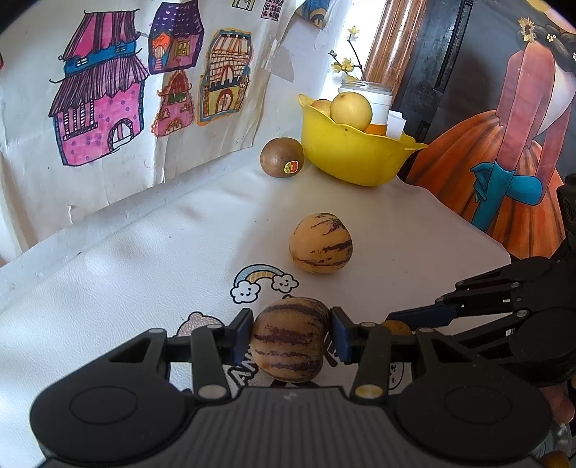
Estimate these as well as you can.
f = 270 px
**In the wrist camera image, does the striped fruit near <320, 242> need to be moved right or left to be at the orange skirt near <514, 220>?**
right

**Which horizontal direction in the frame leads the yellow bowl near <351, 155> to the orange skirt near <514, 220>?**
right

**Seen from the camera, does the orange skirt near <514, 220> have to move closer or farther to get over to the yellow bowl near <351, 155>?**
closer

